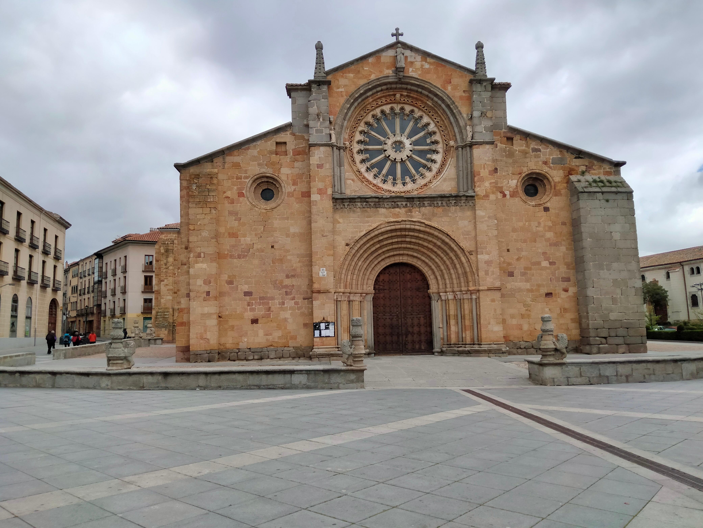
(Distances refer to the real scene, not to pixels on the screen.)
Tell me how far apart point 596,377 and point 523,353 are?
6.45 m

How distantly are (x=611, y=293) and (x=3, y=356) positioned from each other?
20.4m

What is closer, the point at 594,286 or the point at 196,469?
the point at 196,469

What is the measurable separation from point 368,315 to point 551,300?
22.0ft

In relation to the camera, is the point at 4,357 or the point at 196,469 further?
the point at 4,357

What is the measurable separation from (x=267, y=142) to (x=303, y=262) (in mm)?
4644

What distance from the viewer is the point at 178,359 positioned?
55.6 feet

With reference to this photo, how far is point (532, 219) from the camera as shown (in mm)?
18297

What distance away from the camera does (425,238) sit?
18141 mm

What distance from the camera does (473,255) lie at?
1775cm

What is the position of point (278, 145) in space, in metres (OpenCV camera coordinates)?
(-2.68, -4.35, 18.09)

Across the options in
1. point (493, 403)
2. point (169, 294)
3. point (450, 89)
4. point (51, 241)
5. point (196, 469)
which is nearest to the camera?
point (196, 469)

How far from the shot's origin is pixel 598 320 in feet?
56.6

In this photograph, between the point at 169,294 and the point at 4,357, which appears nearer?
the point at 4,357

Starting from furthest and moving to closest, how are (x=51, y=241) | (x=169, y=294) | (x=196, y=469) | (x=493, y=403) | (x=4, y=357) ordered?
1. (x=51, y=241)
2. (x=169, y=294)
3. (x=4, y=357)
4. (x=493, y=403)
5. (x=196, y=469)

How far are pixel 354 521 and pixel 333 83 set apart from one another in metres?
17.1

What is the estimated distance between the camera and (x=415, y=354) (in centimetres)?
1830

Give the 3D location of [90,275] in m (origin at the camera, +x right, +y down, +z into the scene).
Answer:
(-32.00, 1.36, 60.25)

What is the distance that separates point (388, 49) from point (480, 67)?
354 cm

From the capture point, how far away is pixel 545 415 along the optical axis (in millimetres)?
7617

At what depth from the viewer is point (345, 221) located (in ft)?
58.1

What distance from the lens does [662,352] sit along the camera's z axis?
16.9 meters

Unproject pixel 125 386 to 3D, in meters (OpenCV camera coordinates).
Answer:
(-5.09, 2.75, 11.05)
